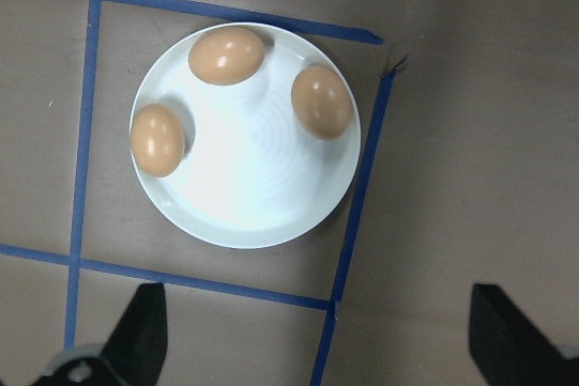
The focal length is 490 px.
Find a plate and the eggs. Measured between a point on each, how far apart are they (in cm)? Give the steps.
Plate: at (252, 189), depth ≈ 41.4 cm
Eggs: at (227, 55), depth ≈ 35.8 cm
Gap across the image ≈ 10.5 cm
Depth gap = 41.4 − 35.8 = 5.6 cm
Total distance = √(gap across the image² + depth gap²) = √(10.5² + 5.6²) = 11.9 cm
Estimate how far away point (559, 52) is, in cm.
37.7
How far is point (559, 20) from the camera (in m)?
0.371
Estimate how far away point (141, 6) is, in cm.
38.7
